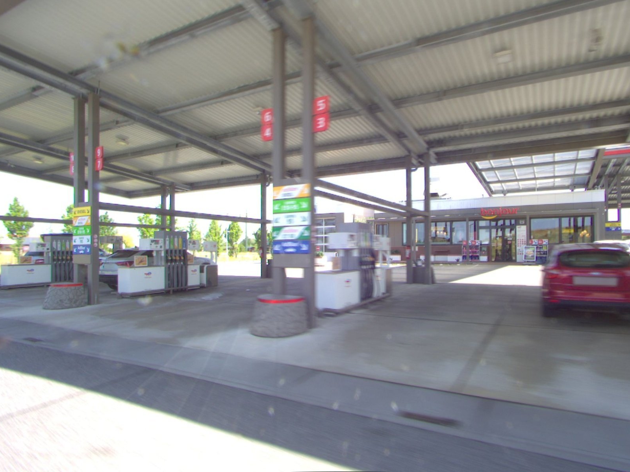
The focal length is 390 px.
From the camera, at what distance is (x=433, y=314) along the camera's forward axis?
831 centimetres

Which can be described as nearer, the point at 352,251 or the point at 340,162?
the point at 352,251

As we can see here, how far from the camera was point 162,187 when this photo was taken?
71.9ft

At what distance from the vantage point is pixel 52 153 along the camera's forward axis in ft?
56.8

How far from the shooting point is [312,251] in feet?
23.4

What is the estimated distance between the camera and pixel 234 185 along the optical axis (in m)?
20.8

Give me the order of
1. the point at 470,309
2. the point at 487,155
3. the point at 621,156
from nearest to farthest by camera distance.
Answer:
the point at 470,309, the point at 487,155, the point at 621,156

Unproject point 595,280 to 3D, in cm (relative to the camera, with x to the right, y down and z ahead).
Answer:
(507, 77, 667)

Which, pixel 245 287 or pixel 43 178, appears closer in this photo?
pixel 245 287

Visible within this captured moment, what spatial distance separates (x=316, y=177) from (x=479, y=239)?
883 inches

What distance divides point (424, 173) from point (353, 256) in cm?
630

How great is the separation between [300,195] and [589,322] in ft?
19.7

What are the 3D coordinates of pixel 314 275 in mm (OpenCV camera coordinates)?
(6, 705, 7188)

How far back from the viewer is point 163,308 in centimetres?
990

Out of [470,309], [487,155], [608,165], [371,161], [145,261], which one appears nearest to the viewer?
[470,309]

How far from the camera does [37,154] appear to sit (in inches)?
733

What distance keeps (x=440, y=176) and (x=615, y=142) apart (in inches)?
719

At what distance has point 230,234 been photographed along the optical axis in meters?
57.6

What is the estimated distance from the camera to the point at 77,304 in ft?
34.1

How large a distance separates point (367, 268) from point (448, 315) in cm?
230

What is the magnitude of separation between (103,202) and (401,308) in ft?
28.1

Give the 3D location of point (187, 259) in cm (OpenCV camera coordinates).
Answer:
(-433, 78, 1352)

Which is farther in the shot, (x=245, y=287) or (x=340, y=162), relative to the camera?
(x=340, y=162)
